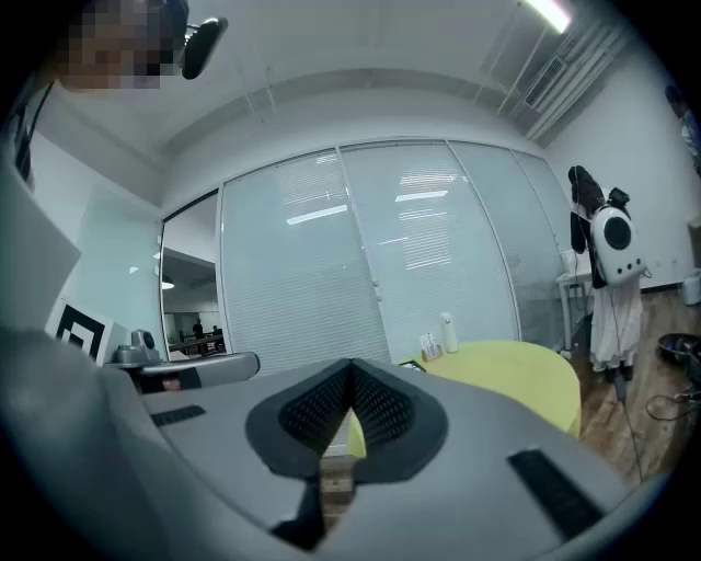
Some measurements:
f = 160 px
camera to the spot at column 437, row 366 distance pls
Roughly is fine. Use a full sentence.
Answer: The range from the camera to the spot at column 437, row 366 is 62 centimetres.
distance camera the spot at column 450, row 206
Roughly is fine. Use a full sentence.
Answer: The distance between the lens and the spot at column 450, row 206 is 106 centimetres.
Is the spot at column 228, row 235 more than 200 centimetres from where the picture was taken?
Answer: nope
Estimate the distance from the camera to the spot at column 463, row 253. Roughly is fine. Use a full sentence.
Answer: The spot at column 463, row 253 appears at a camera distance of 100 centimetres.
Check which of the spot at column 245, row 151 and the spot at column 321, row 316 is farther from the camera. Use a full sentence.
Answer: Between the spot at column 245, row 151 and the spot at column 321, row 316, the greater distance from the camera belongs to the spot at column 245, row 151.
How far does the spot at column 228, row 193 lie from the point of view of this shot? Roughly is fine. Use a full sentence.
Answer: The distance between the lens and the spot at column 228, row 193 is 107 centimetres.
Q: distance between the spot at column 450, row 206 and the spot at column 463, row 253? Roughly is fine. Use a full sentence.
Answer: The spot at column 450, row 206 and the spot at column 463, row 253 sit about 36 centimetres from each other.
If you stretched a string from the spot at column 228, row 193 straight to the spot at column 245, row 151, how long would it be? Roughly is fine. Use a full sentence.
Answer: From the spot at column 228, row 193 to the spot at column 245, row 151 it is 48 centimetres.
